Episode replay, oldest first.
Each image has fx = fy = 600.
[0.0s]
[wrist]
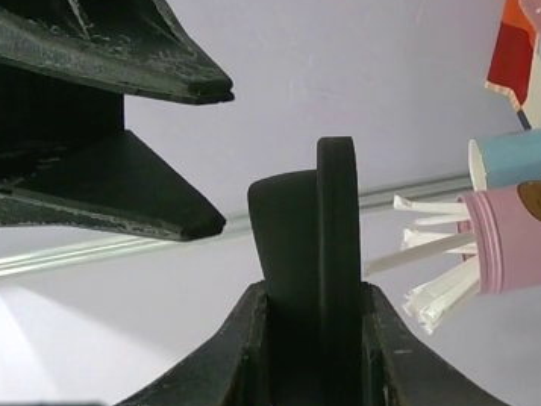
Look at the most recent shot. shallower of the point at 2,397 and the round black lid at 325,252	the round black lid at 325,252
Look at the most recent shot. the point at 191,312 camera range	0.901 m
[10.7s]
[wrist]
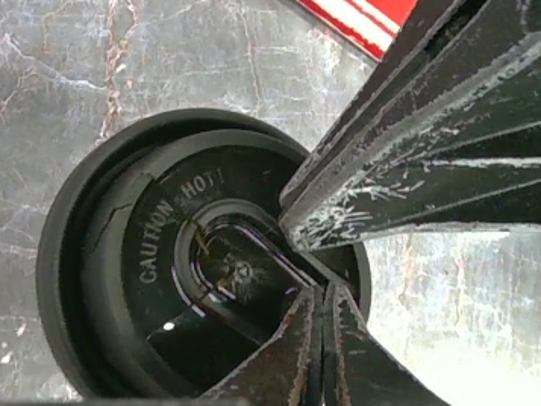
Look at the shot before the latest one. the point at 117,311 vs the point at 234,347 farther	the point at 117,311
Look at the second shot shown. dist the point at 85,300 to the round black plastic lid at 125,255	0.013 m
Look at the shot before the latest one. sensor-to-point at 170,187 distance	0.180 m
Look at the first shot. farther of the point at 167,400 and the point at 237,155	the point at 237,155
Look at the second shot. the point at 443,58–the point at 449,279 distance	0.219 m
